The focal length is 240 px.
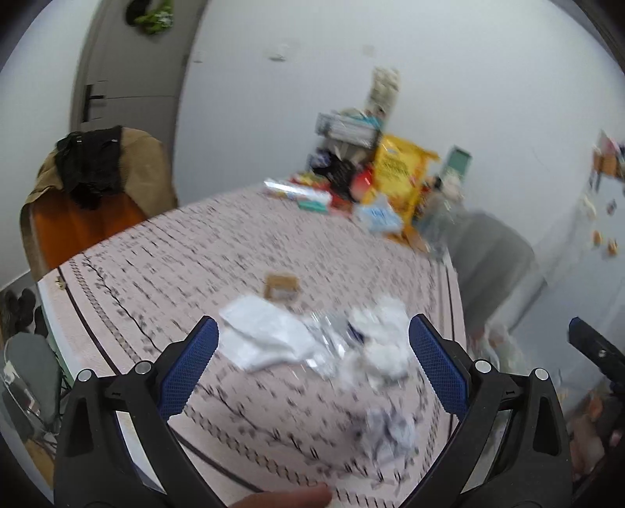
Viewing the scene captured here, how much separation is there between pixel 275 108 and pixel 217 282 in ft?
3.717

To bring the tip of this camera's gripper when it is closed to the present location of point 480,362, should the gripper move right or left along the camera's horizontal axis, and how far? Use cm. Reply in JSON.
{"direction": "right", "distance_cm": 6.2}

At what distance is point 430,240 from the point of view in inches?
24.02

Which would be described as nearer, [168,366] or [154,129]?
[168,366]

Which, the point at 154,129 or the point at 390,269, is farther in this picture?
the point at 154,129

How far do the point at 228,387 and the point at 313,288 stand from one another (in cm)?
22.0

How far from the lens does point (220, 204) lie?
0.582 m

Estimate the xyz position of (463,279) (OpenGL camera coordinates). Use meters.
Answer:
(0.632, -0.121, -0.854)

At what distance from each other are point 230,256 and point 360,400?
31.5 centimetres

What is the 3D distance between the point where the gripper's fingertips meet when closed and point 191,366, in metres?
0.071

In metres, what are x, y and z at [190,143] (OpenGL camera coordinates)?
(-0.894, 0.778, -1.474)

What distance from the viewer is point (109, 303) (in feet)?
0.797

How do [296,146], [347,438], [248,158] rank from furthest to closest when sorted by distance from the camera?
[248,158] > [296,146] > [347,438]

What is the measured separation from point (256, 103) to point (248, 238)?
3.532ft

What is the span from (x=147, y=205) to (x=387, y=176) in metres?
0.757

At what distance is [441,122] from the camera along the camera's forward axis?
32.99 inches

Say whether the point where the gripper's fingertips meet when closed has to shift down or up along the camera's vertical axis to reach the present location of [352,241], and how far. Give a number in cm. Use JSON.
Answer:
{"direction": "up", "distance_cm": 5.6}

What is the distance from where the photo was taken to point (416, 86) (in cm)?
81.6

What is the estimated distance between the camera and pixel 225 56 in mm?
1098

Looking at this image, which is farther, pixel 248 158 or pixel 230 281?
pixel 248 158

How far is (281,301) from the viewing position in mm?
355

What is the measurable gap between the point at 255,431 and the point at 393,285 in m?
0.378

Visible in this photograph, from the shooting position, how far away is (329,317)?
1.002ft

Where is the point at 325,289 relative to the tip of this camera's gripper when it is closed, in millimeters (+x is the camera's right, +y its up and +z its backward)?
(24, -32, -276)

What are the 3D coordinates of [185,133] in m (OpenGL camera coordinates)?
(-0.938, 0.867, -1.454)

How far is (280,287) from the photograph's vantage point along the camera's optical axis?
341mm

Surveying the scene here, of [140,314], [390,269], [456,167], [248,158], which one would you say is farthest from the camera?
[248,158]
